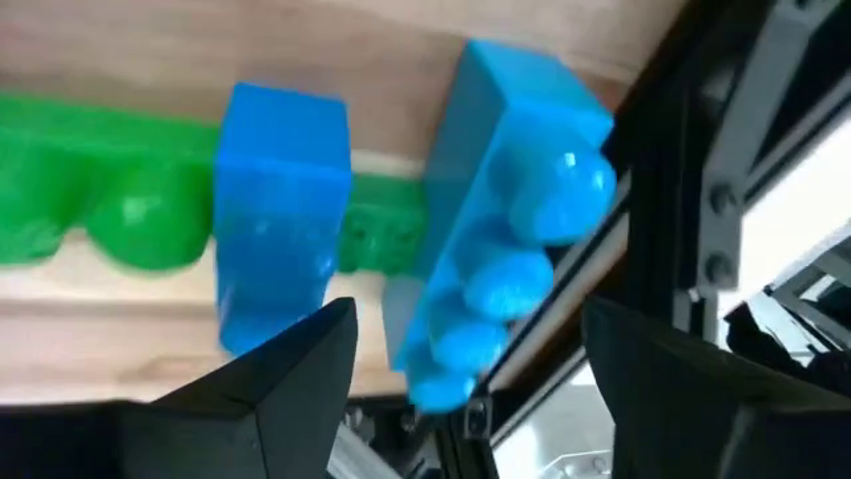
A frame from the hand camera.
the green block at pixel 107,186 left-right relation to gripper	Left.
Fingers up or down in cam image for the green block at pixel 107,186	Up.
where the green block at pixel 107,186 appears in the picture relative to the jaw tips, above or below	Above.
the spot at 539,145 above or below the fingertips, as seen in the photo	Above.
